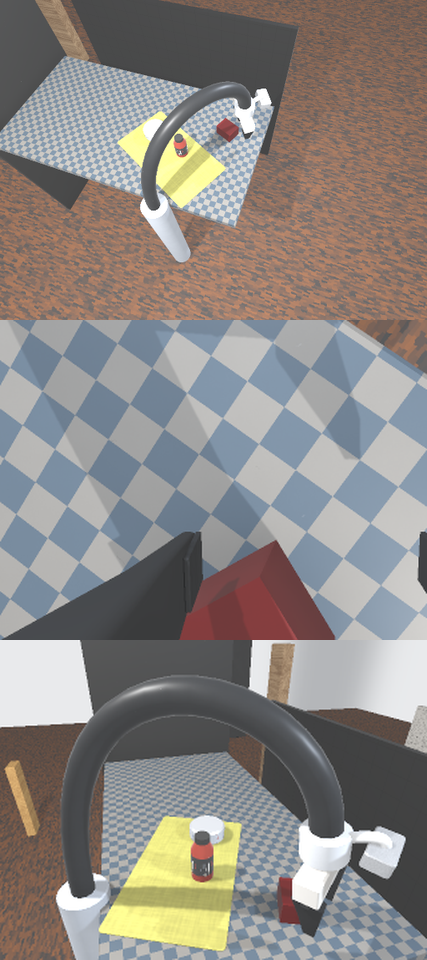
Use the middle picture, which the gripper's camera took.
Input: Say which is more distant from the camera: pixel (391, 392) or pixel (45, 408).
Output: pixel (45, 408)
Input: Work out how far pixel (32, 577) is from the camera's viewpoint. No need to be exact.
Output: about 24 cm
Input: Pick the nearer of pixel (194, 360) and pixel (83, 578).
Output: pixel (194, 360)
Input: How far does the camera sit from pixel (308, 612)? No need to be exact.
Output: about 19 cm
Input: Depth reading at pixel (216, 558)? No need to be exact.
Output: about 21 cm
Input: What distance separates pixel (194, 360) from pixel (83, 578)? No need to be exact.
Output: about 12 cm
